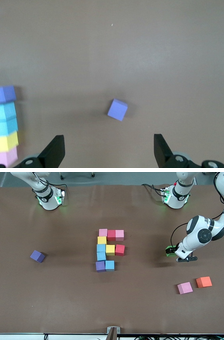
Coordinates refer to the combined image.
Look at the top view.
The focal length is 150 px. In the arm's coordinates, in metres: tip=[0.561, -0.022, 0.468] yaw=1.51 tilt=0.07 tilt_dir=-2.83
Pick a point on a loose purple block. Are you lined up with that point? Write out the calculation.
Loose purple block: at (117, 109)
Going straight down, the gripper lands at: (118, 90)
Offset right in the image ~ -0.004 m
Offset up in the image ~ -0.069 m
Image right, in the arm's axes = (cos(yaw), sin(yaw)) = (cos(1.51), sin(1.51)) = (0.061, 0.998)
Image up, in the arm's axes = (-sin(yaw), cos(yaw)) = (-0.998, 0.061)
Move = offset right * image right + offset up * image up = -0.004 * (0.061, 0.998) + (-0.069) * (-0.998, 0.061) = (0.069, -0.008) m
Target = tip + move = (0.561, -0.022) + (0.069, -0.008) = (0.630, -0.030) m
Distance to move = sqrt(0.069**2 + (-0.008)**2) = 0.069 m
Lined up (within 0.02 m)? 0.069 >= 0.02, so no
